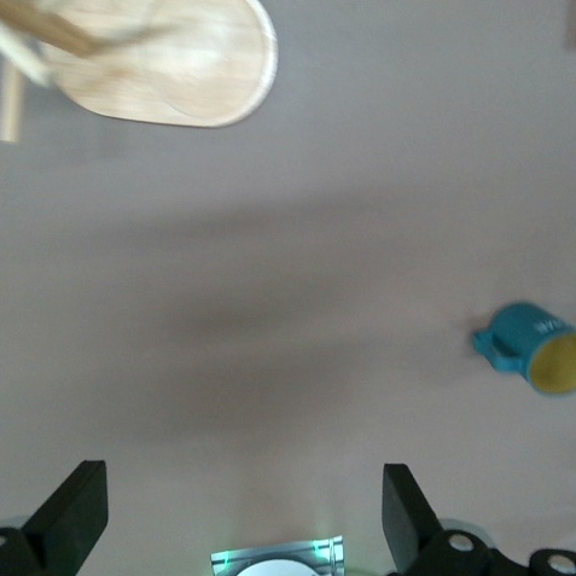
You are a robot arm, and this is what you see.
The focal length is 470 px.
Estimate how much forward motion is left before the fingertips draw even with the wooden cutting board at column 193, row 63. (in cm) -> 31.1 cm ahead.
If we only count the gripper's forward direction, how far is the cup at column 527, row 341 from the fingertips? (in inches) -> Close to 13.6 in.
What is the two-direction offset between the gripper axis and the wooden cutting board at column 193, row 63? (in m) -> The gripper should go 0.071 m to the left and 0.261 m up.
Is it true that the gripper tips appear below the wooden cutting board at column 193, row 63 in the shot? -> Yes.
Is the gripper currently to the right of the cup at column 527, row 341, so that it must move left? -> no
